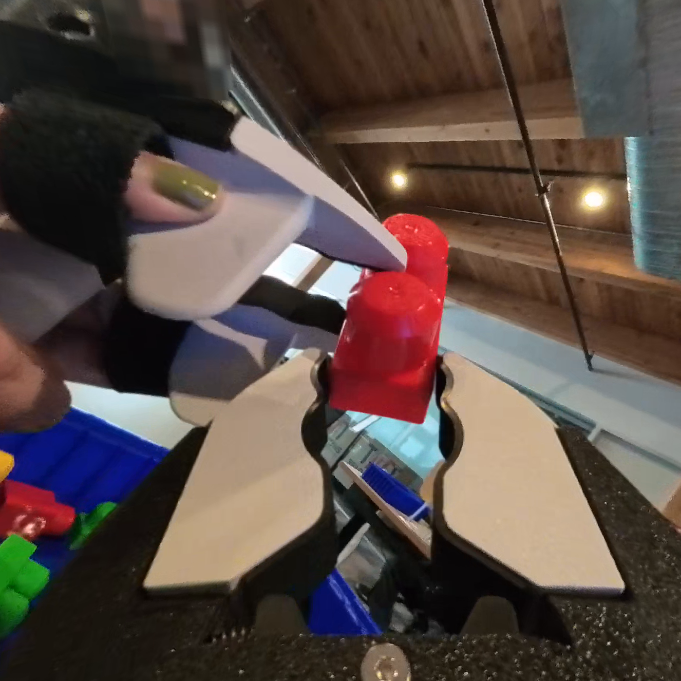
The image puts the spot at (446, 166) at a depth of 4.20 meters.
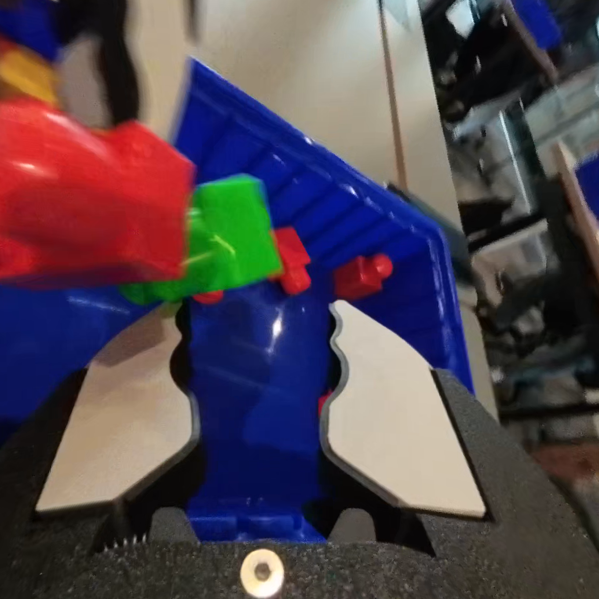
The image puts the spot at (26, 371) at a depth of 0.19 meters.
